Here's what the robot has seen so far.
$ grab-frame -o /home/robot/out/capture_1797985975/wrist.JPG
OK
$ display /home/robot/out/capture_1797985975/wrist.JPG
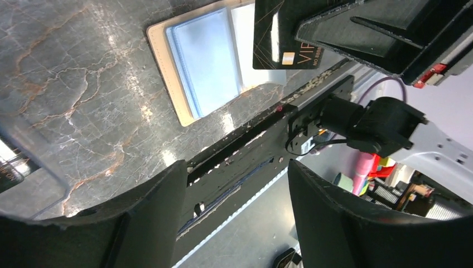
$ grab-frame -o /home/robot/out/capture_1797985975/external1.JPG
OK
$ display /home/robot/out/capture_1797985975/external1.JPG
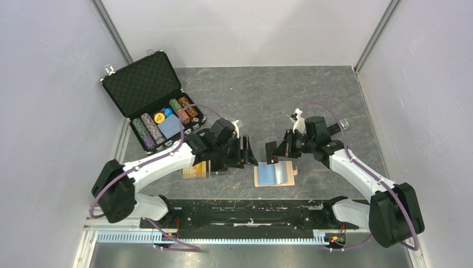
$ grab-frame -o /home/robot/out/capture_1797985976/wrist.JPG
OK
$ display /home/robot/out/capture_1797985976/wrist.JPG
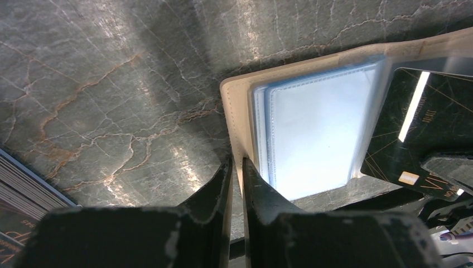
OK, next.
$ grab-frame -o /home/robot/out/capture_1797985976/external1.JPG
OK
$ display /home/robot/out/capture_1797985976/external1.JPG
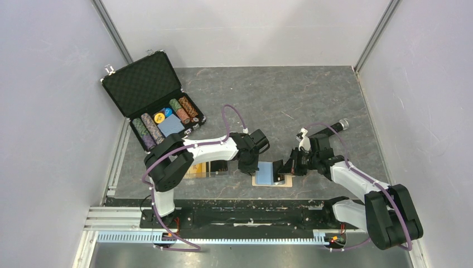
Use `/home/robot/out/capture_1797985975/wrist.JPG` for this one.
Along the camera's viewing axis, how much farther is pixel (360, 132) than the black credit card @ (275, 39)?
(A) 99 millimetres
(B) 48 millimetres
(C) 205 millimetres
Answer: C
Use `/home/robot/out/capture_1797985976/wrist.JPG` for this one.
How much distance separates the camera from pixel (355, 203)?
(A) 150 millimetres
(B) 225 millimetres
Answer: B
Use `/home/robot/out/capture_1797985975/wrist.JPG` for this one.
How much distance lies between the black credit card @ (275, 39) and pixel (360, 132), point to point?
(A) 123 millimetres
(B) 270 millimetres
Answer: B
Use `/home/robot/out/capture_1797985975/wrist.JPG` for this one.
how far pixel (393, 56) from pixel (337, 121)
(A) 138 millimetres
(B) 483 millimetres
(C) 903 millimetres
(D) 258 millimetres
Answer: D
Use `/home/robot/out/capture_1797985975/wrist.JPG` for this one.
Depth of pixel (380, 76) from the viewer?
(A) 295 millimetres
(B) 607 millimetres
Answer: B
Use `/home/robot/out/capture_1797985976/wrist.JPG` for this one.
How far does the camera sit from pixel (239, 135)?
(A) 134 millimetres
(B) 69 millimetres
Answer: A
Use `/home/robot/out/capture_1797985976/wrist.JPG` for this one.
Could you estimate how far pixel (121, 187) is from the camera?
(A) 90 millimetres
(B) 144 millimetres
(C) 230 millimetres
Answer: B
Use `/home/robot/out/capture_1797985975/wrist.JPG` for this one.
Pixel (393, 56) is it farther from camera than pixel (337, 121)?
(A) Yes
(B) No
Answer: B
